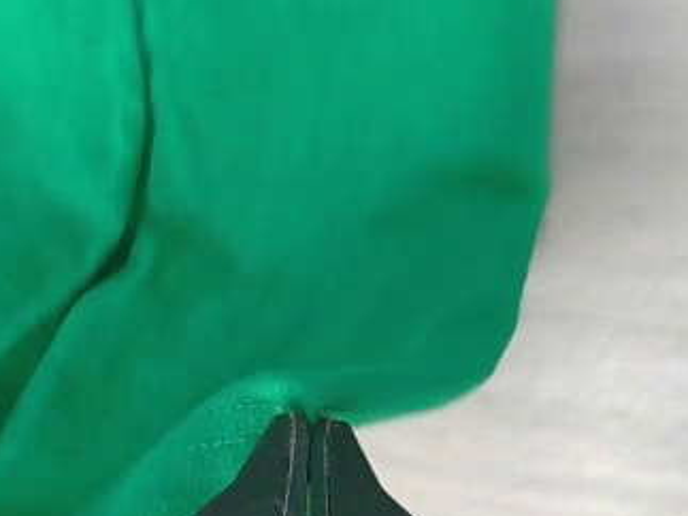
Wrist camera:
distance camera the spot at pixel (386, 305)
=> 240 mm
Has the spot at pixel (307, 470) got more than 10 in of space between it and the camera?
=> Nope
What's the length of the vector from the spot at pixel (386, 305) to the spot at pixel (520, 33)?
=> 81 mm
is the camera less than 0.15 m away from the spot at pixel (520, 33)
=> Nope
